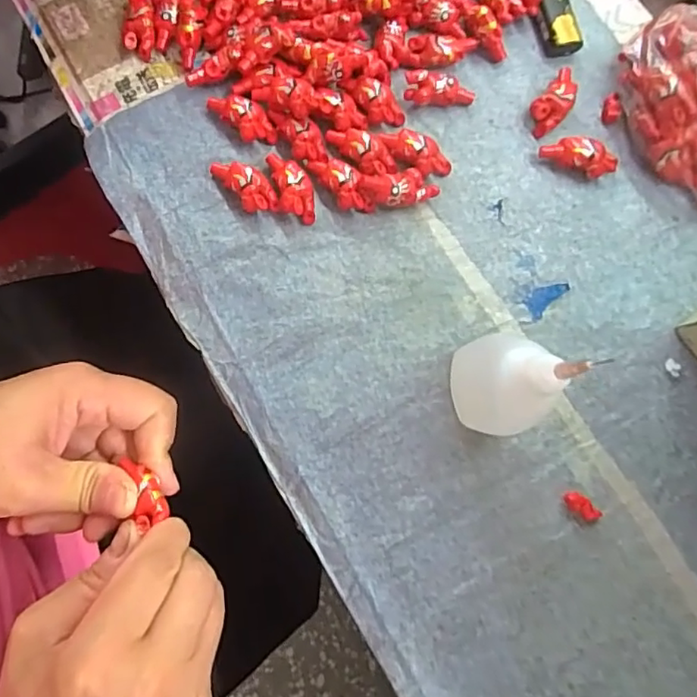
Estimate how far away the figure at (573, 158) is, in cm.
31.2
